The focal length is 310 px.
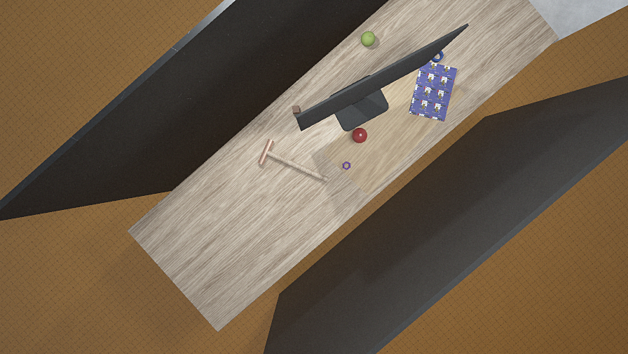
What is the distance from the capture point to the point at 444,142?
7.423 feet

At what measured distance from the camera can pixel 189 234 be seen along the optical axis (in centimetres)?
135.6

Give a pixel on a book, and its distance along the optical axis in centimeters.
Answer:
[432, 91], 132.5 centimeters

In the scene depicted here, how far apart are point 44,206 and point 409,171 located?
2007mm

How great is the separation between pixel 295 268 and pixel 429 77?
1.58 meters

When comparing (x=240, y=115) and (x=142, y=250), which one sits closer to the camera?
(x=240, y=115)

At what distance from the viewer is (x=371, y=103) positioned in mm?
1327

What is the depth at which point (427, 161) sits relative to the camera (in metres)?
2.27

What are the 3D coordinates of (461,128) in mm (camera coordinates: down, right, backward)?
(-350, 1060, -2259)

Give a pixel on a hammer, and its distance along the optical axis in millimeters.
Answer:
[288,161], 1320 millimeters

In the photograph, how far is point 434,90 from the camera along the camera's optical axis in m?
1.32

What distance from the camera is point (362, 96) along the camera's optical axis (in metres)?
1.16

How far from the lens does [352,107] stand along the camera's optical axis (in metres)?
1.33

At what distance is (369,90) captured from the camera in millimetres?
1108

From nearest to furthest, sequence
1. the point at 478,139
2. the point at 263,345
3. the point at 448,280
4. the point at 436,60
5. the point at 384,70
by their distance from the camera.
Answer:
1. the point at 384,70
2. the point at 448,280
3. the point at 436,60
4. the point at 478,139
5. the point at 263,345

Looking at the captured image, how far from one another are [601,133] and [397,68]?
71.9cm

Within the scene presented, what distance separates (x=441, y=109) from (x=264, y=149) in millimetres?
766

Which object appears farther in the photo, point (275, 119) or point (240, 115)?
point (240, 115)

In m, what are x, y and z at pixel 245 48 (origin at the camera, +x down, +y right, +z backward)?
(-0.464, -0.248, -1.141)

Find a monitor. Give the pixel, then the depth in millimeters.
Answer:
(369, 86), 992 millimeters
